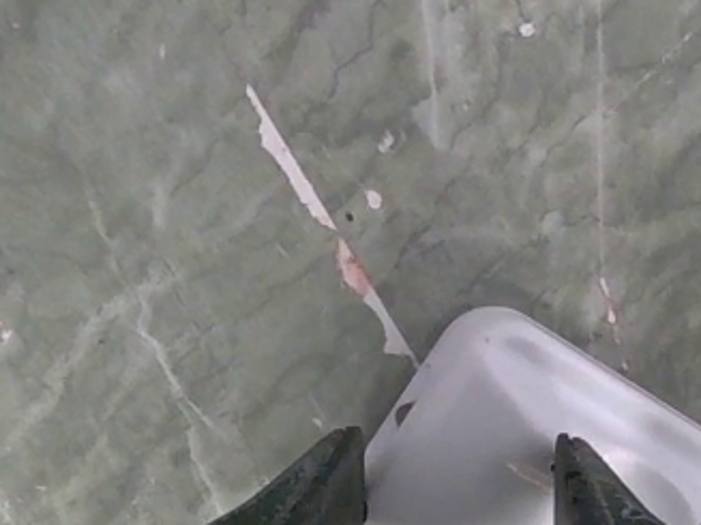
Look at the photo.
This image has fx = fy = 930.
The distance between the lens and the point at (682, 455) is 0.16 metres.
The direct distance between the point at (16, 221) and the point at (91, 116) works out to 0.02 metres.
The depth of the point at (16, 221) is 0.14 metres.
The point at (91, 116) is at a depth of 0.14 metres.
